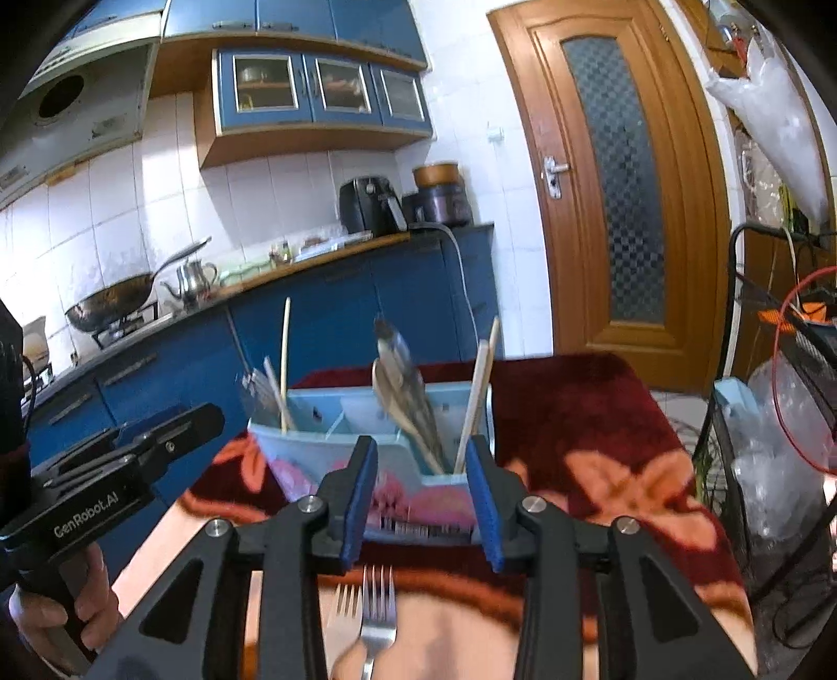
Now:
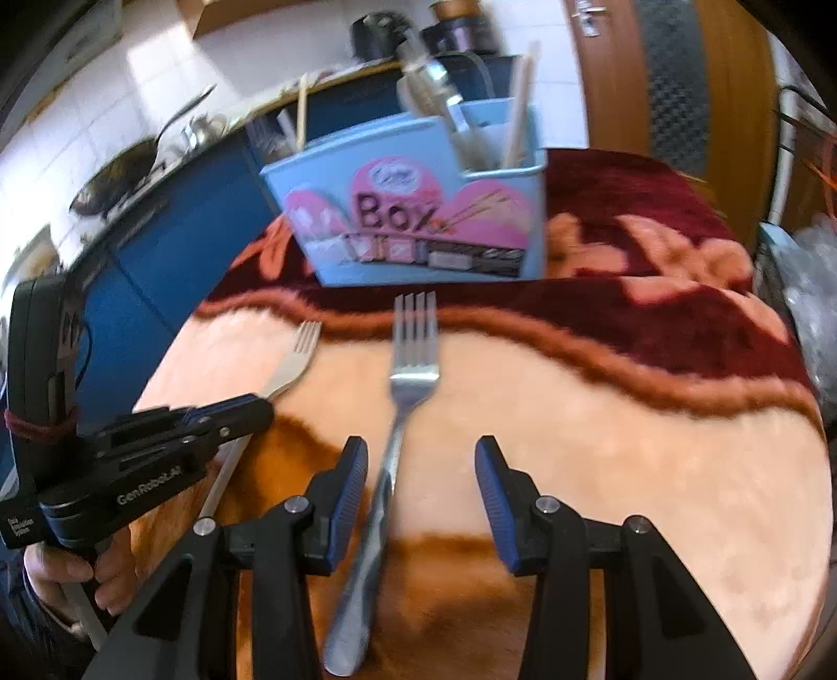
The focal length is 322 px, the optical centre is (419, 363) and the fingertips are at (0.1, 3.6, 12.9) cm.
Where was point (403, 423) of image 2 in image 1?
[372, 658]
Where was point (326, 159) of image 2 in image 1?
[306, 447]
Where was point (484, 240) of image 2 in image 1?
[440, 522]
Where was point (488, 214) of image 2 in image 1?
[444, 505]
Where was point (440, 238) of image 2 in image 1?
[403, 519]
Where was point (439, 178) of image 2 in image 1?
[402, 482]
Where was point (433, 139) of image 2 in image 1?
[398, 457]
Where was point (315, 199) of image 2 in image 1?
[297, 469]
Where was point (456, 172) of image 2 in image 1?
[417, 479]
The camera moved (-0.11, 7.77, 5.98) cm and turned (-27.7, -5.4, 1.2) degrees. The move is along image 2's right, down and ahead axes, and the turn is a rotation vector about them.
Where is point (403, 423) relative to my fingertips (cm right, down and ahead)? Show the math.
Same point in image 1: (372, 658)
Lens distortion: too large to triangulate
Estimated depth ≈ 15.4 cm
Right of the camera = (x − centre x) × depth ÷ focal length = (403 − 419) × 15.4 ÷ 322 = -0.8 cm
Down from the camera = (y − centre y) × depth ÷ focal length = (423 − 363) × 15.4 ÷ 322 = 2.9 cm
From the fingertips = (right, down, depth) − fingertips = (-0.8, 2.9, 15.4) − (0.1, 3.6, 12.9) = (-0.9, -0.7, 2.5) cm
Would closing now pinch that exact spot? no
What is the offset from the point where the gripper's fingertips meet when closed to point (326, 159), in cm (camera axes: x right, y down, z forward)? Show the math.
Same point in image 1: (306, 447)
Lens distortion: too large to triangulate
Estimated depth ≈ 16.1 cm
Right of the camera ≈ -5.7 cm
Down from the camera ≈ -12.4 cm
From the fingertips = (right, down, depth) − fingertips = (-5.7, -12.4, 16.1) − (0.1, 3.6, 12.9) = (-5.8, -16.0, 3.2) cm
Would closing now pinch that exact spot? no
